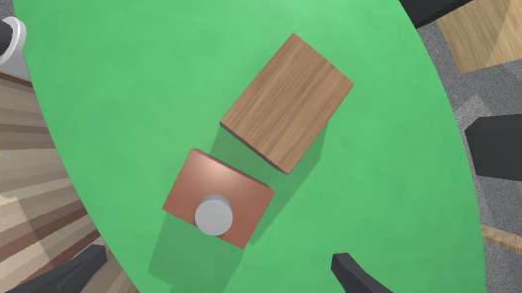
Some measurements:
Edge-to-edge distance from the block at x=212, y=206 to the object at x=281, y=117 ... 2 cm
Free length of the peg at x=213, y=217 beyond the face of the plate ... 3 cm
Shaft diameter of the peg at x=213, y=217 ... 4 cm
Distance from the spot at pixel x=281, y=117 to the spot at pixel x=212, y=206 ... 12 cm
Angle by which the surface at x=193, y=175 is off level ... 0°
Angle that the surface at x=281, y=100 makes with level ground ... 0°
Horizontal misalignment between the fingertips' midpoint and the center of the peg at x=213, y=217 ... 2 cm
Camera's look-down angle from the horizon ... 82°
